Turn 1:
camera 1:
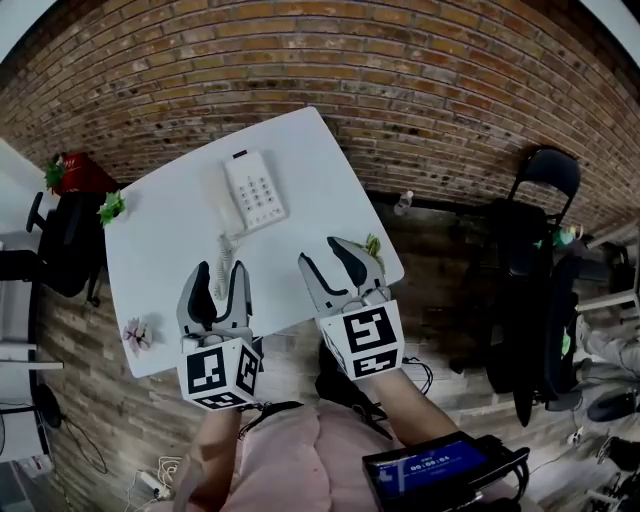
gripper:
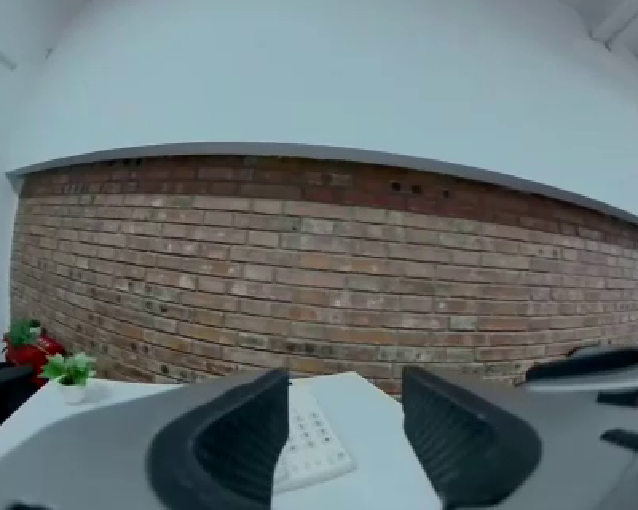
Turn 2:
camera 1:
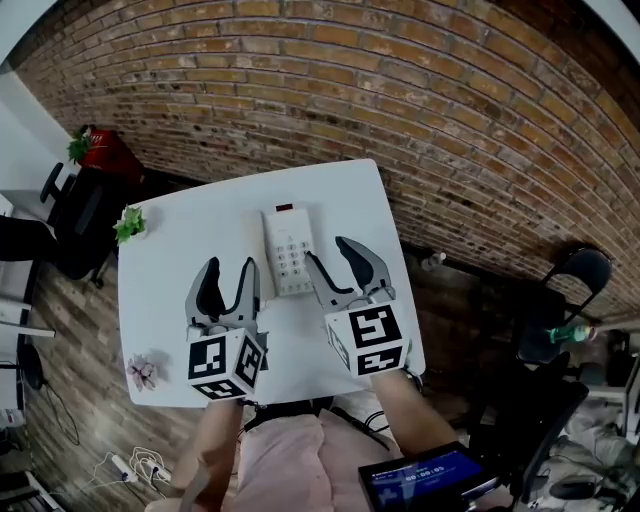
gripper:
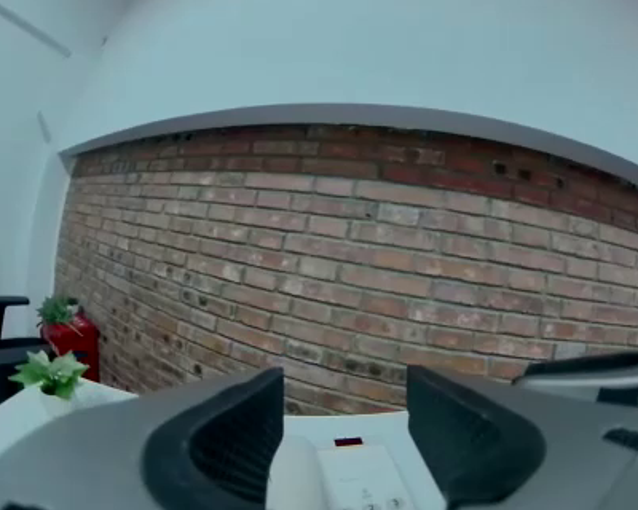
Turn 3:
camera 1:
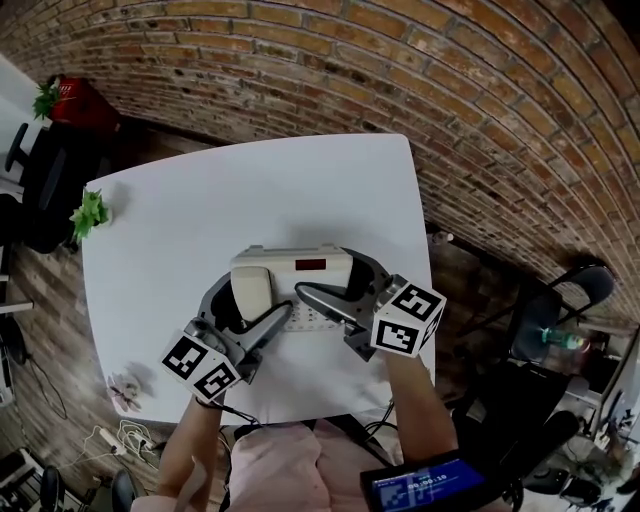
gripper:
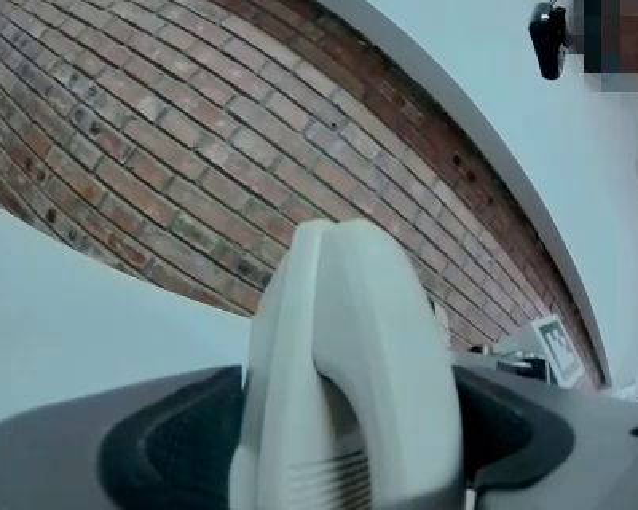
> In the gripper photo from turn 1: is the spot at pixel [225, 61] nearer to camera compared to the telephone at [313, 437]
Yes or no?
no
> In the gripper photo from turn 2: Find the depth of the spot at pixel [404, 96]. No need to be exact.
47 cm
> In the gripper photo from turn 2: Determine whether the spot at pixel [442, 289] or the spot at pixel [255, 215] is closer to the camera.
the spot at pixel [442, 289]
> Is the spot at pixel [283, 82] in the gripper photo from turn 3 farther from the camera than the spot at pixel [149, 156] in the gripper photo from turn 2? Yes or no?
no
